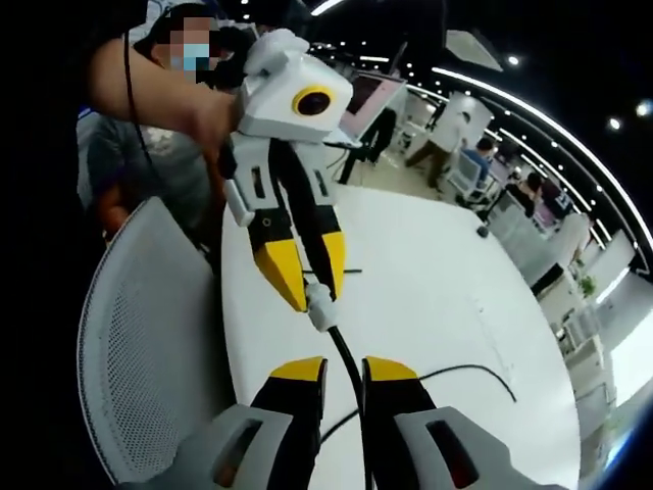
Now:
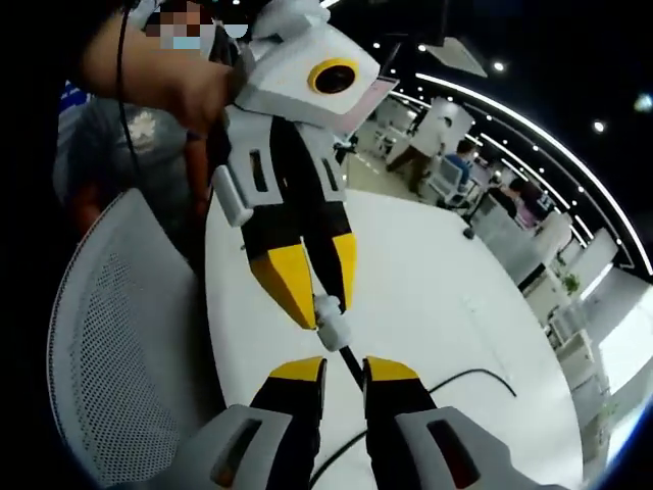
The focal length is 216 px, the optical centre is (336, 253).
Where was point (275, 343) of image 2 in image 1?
[281, 331]
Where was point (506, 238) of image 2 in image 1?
[524, 236]
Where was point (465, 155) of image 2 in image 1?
[487, 151]
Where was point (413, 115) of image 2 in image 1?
[432, 110]
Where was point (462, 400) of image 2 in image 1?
[458, 398]
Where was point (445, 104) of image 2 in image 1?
[463, 98]
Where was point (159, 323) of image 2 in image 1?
[179, 311]
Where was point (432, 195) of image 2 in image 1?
[451, 191]
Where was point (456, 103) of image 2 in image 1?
[474, 97]
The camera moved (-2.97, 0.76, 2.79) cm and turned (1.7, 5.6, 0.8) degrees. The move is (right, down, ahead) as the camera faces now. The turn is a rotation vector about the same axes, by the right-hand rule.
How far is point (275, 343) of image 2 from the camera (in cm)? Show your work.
Match in image 1: (281, 331)
Lens distortion: too large to triangulate
Depth by eye ≈ 26.6 cm
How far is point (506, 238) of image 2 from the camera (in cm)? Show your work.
Match in image 1: (524, 236)
Lens distortion: too large to triangulate
Depth by eye ≈ 93.5 cm
